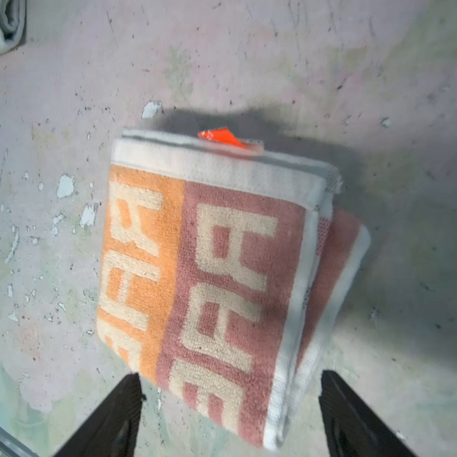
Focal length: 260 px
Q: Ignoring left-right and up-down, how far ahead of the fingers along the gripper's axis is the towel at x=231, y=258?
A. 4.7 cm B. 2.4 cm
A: A
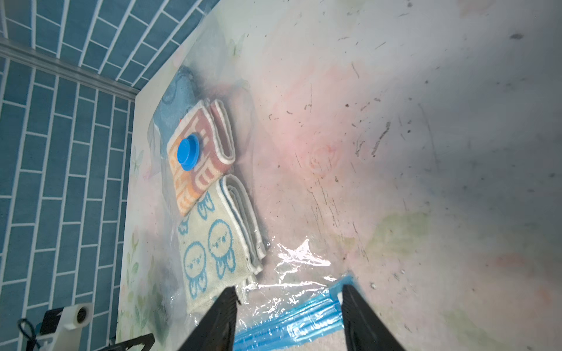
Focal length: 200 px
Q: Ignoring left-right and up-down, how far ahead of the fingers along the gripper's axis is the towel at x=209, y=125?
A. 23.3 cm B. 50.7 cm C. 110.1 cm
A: A
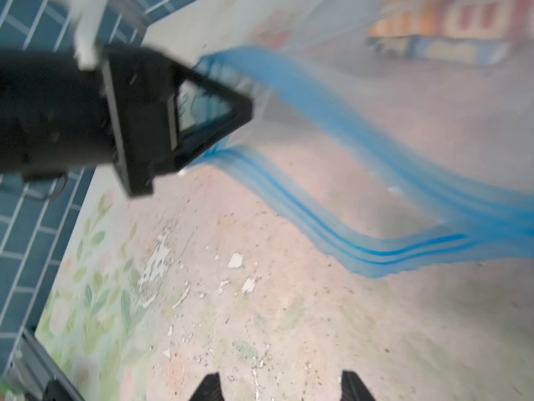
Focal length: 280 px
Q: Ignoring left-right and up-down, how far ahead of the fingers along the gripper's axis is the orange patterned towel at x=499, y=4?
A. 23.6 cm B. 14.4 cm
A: A
